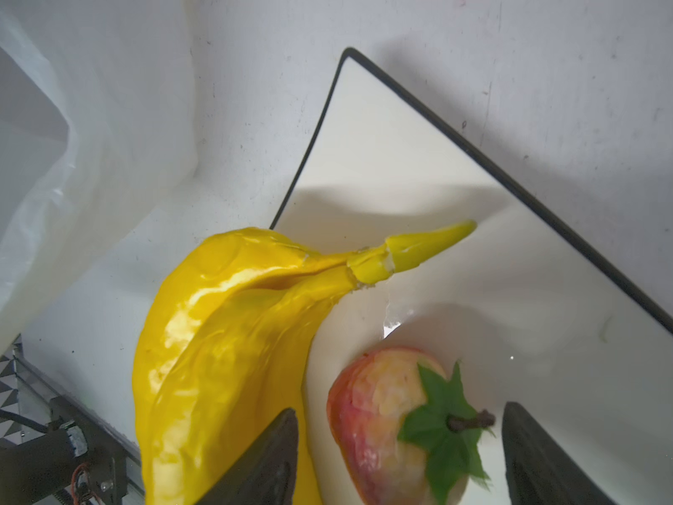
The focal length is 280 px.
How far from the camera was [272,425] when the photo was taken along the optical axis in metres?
0.082

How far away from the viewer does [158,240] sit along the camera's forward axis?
240 mm

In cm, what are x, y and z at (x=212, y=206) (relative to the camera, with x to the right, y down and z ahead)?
(-7.9, -2.8, 19.9)

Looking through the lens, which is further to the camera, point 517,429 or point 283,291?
point 283,291

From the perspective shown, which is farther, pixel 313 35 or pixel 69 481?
pixel 69 481

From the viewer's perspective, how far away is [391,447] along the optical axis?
8.4 cm

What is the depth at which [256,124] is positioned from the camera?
171 mm

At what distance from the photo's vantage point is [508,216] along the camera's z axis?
0.319 ft

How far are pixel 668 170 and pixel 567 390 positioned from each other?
0.075 metres

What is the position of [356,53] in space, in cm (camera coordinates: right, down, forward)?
(1.0, -8.5, 12.9)

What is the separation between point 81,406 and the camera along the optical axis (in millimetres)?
354

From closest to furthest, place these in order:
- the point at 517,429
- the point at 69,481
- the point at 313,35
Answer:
the point at 517,429 → the point at 313,35 → the point at 69,481

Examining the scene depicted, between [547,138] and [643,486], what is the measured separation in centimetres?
11.5

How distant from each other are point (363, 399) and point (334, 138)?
0.346 feet

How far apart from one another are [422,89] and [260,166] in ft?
0.323

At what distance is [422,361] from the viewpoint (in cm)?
9.8

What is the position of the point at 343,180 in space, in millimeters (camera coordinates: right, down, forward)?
(4, -31, 132)

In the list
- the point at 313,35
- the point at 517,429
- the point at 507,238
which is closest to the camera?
the point at 517,429

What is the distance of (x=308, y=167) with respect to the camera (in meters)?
0.147

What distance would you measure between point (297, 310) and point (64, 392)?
0.427m

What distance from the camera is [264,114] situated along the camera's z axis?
167mm

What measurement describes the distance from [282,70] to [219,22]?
6.1 centimetres

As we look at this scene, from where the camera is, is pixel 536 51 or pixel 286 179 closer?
pixel 536 51
